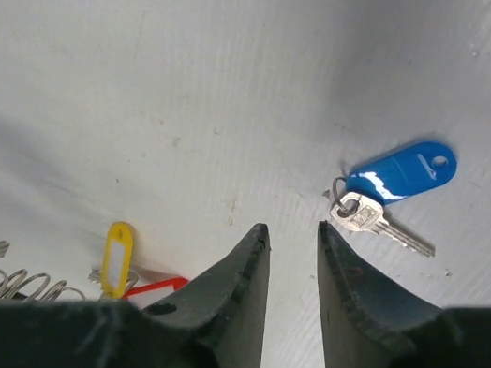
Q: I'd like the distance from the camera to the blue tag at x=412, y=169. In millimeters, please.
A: 166 mm
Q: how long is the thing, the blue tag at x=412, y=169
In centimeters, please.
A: 4.6 cm
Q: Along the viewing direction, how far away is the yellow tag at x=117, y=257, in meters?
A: 0.254 m
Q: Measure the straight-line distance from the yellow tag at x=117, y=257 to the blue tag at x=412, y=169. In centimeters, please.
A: 19.0 cm
